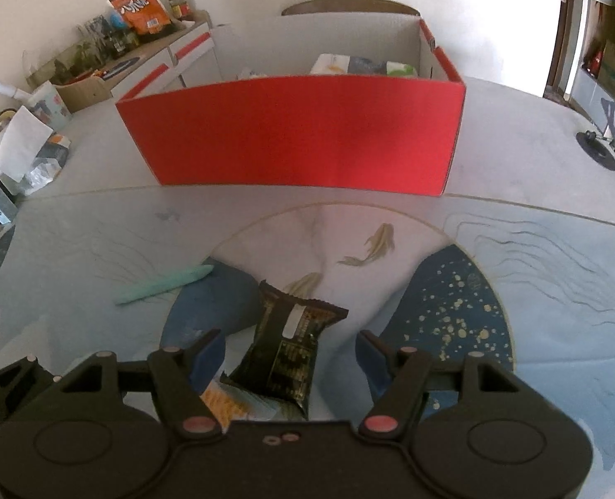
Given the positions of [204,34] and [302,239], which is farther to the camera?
[204,34]

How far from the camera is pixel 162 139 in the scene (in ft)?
0.788

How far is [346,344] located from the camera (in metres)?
0.184

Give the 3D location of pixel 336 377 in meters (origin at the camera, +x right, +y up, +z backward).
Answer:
(0.018, -0.077, -0.173)

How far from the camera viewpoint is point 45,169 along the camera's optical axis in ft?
1.154

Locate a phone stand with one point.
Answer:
(605, 142)

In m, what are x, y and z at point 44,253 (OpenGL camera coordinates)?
(-0.318, 0.000, -0.272)

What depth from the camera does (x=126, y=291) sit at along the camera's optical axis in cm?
22.4

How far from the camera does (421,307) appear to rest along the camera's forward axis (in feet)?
0.632

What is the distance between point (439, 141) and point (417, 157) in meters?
0.023

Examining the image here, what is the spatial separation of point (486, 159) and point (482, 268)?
139 millimetres

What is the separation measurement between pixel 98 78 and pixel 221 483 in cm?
78.2

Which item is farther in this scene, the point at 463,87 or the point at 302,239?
the point at 302,239

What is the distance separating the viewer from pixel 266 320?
6.53 inches

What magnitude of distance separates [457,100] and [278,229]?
165 mm

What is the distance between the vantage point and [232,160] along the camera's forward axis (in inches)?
10.01

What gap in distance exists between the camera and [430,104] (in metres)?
0.175

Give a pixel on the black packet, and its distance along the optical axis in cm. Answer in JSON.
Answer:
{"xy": [294, 345], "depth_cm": 15.7}

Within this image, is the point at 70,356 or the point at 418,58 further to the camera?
the point at 418,58

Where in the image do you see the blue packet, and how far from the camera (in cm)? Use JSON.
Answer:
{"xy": [232, 407], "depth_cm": 15.5}
